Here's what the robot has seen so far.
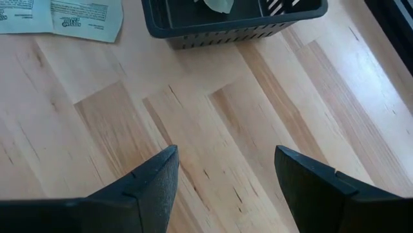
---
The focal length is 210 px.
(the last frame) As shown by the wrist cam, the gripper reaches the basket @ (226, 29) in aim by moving up.
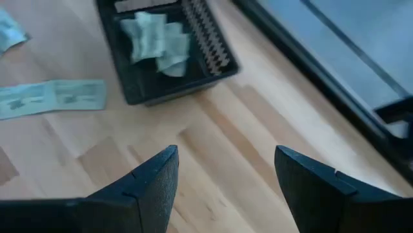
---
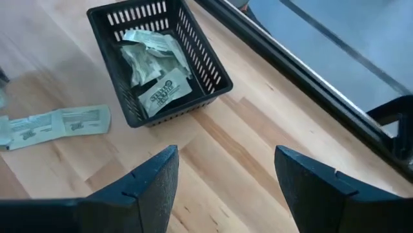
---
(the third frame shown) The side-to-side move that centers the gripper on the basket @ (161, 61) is seven centimetres left.
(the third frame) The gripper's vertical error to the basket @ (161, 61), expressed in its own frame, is three centimetres up.
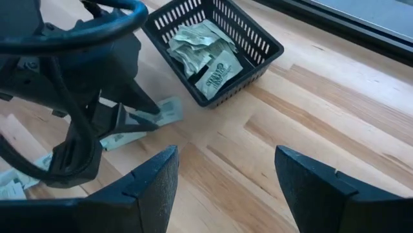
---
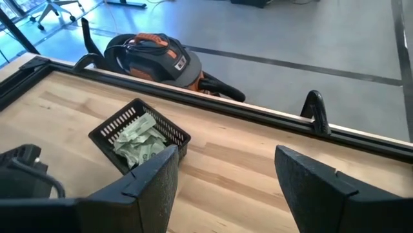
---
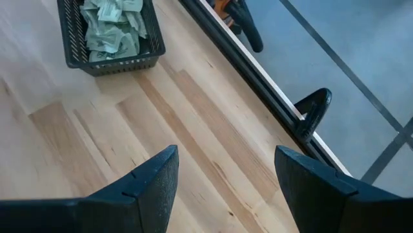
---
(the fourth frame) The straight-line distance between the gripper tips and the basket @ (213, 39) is twenty-one centimetres.
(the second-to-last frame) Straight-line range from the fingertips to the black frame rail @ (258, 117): thirty centimetres.
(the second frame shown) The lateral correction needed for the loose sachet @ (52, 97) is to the left.
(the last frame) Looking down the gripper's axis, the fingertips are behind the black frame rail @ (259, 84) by twenty-two centimetres.
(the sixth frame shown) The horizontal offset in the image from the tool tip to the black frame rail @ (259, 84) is six centimetres right.
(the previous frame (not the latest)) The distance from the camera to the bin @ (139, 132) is thirty-nine centimetres.
